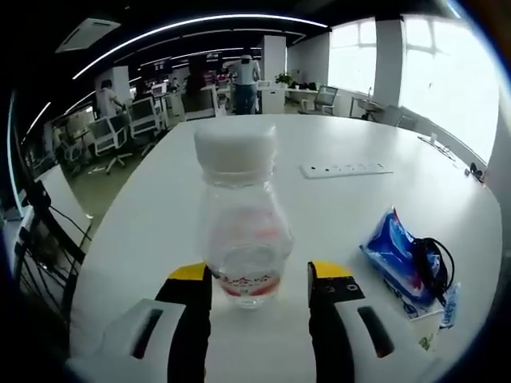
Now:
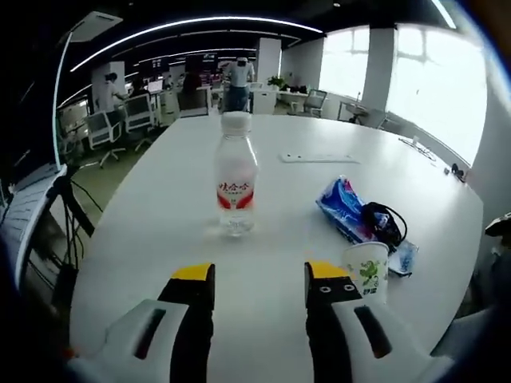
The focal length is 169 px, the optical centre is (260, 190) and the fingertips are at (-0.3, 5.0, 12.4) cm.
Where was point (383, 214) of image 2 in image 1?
[435, 255]
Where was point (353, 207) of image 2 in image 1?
[404, 250]
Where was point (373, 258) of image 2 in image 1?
[434, 329]
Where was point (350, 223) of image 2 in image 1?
[399, 272]
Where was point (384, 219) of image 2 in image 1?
[436, 263]
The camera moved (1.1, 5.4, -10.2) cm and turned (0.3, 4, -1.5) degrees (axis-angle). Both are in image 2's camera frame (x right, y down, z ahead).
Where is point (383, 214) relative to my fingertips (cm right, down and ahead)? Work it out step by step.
Match in image 1: (435, 255)
Lens distortion: too large to triangulate
Depth by eye ≈ 24.2 cm
Right of the camera ≈ 22.2 cm
Down from the camera ≈ 4.2 cm
From the fingertips = (right, down, depth) - fingertips = (22.2, 4.2, 24.2) - (-0.3, 5.0, 12.4) = (22.5, -0.8, 11.8) cm
Between the fingers? no
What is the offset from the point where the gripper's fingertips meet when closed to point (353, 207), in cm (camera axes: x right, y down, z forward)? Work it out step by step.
Match in image 1: (404, 250)
Lens distortion: too large to triangulate
Depth by eye ≈ 26.9 cm
Right of the camera ≈ 16.7 cm
Down from the camera ≈ 3.1 cm
From the fingertips = (right, down, depth) - fingertips = (16.7, 3.1, 26.9) - (-0.3, 5.0, 12.4) = (17.0, -1.9, 14.5) cm
Between the fingers? no
